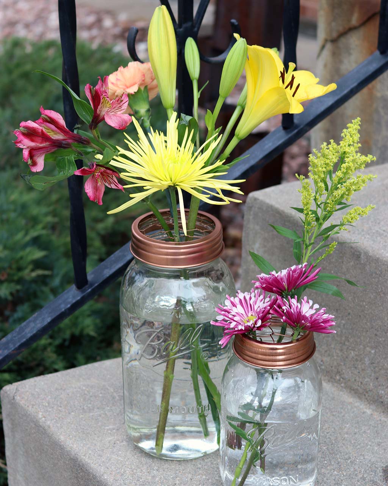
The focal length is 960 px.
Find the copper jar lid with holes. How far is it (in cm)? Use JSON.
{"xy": [174, 251], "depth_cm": 89.7}
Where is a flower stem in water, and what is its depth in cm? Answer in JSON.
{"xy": [168, 384], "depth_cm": 95.4}
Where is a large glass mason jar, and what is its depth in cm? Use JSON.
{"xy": [174, 338], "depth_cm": 94.1}
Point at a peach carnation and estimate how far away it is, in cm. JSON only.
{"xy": [132, 81], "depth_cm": 92.8}
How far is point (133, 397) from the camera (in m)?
1.007
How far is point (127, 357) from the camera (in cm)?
99.3
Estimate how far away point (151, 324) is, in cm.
94.9
